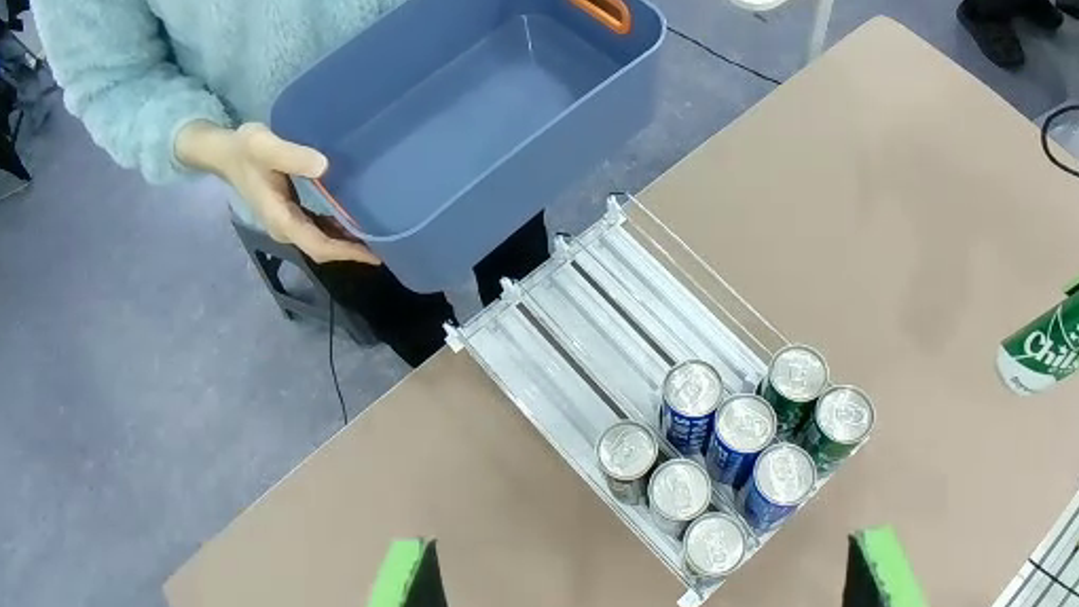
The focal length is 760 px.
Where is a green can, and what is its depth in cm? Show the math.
Position in the image: (796, 379)
Edge pixels: (775, 413), (813, 349)
Size in pixels = √((813 - 775)² + (413 - 349)²) = 74 px
Real size ≈ 6.4 cm
Depth = focal length · real size / size in pixels = 760 · 6.4 / 74 = 65.7 cm
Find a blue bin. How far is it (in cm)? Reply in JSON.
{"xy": [508, 77], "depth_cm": 67.3}
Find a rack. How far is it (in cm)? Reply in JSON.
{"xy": [580, 341], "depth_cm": 79.5}
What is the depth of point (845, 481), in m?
0.737
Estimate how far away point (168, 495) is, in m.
1.552
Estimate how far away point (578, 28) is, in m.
0.669
